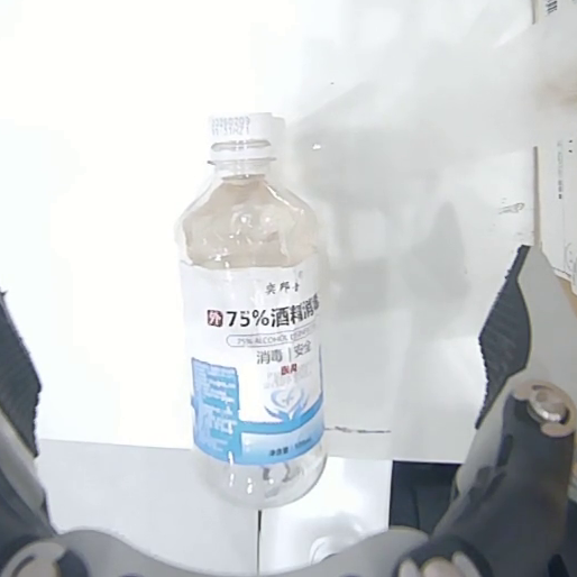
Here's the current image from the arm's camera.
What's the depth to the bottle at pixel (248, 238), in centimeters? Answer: about 22.8 cm
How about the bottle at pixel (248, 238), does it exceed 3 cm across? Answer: yes
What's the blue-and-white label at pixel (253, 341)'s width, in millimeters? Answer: about 58 mm
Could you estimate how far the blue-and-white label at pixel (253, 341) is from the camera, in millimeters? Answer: about 230 mm
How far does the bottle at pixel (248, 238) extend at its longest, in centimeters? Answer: about 17.6 cm
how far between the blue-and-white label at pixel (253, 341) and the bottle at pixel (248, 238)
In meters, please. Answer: about 0.044 m
